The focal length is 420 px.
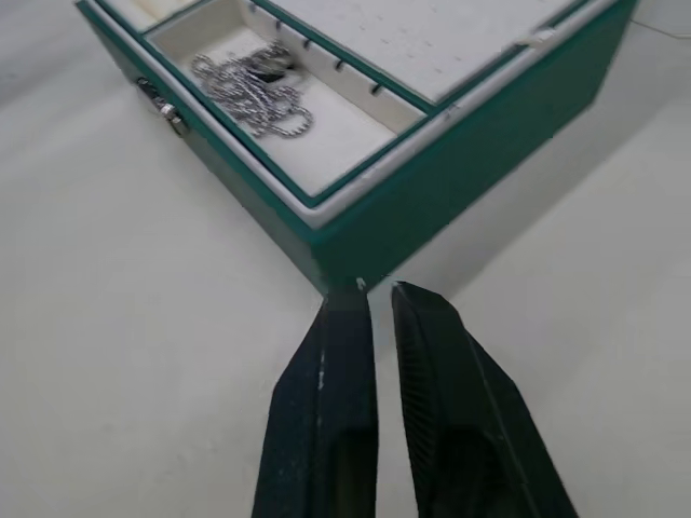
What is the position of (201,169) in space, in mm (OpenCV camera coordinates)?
(-76, -46, 223)

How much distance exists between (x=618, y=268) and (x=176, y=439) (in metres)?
0.18

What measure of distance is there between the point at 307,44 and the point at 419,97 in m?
0.07

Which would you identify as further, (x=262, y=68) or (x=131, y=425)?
(x=262, y=68)

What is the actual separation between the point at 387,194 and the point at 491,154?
5.7cm

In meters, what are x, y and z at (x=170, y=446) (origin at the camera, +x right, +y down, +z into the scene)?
(-0.065, 0.070, 0.155)

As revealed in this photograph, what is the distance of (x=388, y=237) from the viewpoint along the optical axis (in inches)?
6.04

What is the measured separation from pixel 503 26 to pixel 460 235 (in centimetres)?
7.9

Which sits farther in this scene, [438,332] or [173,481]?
[173,481]

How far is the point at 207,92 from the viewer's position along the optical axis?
194 millimetres

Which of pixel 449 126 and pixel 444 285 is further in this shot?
pixel 444 285

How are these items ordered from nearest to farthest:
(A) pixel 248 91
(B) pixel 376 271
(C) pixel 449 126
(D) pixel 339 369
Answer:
(D) pixel 339 369
(C) pixel 449 126
(B) pixel 376 271
(A) pixel 248 91

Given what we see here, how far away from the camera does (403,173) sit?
134mm

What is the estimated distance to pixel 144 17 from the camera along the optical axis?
0.698 feet

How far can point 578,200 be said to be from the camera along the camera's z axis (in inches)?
6.97

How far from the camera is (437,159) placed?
14.0cm

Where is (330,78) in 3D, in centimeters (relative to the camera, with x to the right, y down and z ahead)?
(-0.7, -8.2, 19.1)

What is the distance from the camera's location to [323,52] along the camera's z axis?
7.03 inches

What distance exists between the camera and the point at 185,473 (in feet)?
0.49

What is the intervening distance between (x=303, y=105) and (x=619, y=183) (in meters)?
0.14

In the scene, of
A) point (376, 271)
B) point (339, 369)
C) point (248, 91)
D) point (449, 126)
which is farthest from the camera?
point (248, 91)

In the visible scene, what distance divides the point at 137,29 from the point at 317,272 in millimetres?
163

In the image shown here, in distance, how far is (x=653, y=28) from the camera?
0.21m
